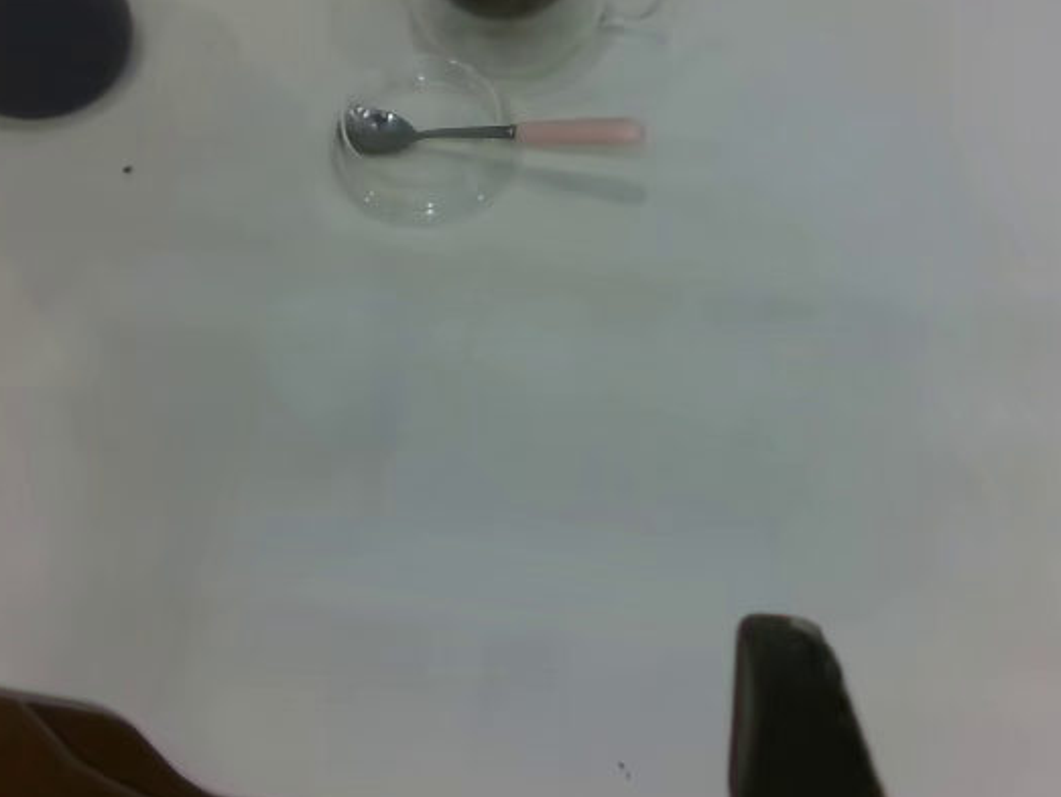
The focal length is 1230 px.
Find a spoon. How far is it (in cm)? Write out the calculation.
Position in the image: (375, 131)
Opposite edges: (346, 130), (640, 143)
Size in pixels = √((640 − 346)² + (143 − 130)²) = 294 px
Real size ≈ 13.7 cm
Distance from the camera = focal length × real size ÷ size in pixels = 1230 × 13.7 ÷ 294 = 57.3 cm
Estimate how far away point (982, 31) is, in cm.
59.9
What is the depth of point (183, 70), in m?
0.598
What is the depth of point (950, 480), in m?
0.492
